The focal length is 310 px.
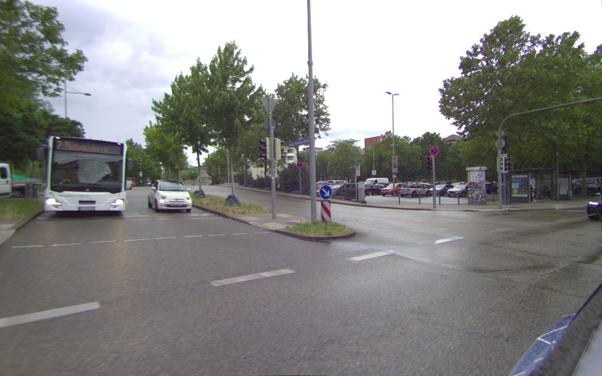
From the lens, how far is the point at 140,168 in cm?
6854

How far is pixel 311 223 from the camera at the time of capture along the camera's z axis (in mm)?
9708

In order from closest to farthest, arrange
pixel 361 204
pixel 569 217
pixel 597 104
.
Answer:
pixel 569 217
pixel 361 204
pixel 597 104

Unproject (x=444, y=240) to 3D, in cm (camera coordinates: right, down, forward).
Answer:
(386, 142, 815)

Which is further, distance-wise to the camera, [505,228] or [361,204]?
[361,204]

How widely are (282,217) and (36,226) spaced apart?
798cm

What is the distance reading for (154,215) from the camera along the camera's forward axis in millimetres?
12998

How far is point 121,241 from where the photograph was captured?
7.59m

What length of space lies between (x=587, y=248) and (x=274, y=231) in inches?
311

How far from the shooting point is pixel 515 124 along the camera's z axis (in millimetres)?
21724

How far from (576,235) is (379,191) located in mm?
33895

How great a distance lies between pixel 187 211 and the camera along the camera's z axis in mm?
14849

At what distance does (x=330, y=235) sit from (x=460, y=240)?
136 inches

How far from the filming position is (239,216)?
42.4 ft

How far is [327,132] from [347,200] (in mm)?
12378

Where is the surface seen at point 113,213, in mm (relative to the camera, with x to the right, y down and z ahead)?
(-7792, 1203, 13254)

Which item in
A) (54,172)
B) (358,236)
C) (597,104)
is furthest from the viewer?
(597,104)

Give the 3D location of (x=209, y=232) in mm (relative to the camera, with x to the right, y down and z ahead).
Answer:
(-2577, 1358, 9191)

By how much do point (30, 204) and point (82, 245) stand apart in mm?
9667

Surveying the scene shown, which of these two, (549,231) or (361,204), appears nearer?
(549,231)

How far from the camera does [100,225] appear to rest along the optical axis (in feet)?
32.3

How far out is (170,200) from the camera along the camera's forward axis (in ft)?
47.0

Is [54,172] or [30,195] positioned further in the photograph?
[30,195]
